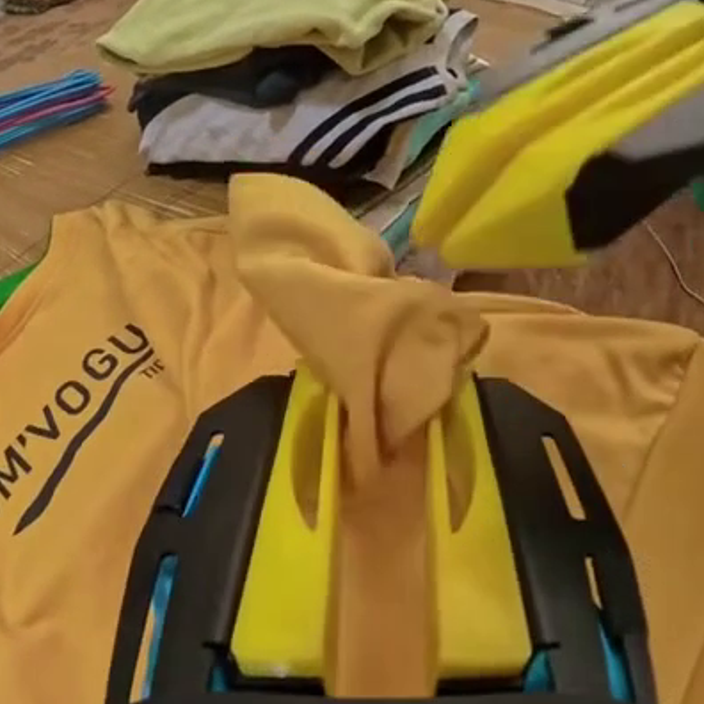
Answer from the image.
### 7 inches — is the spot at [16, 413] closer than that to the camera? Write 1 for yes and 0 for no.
0

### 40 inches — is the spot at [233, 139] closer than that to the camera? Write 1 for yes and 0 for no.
1

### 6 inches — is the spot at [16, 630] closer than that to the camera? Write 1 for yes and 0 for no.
0

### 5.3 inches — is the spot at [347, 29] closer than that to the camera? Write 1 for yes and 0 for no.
0

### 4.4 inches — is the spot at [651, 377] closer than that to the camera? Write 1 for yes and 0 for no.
0

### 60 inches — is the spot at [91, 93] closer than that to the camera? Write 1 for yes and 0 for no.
1

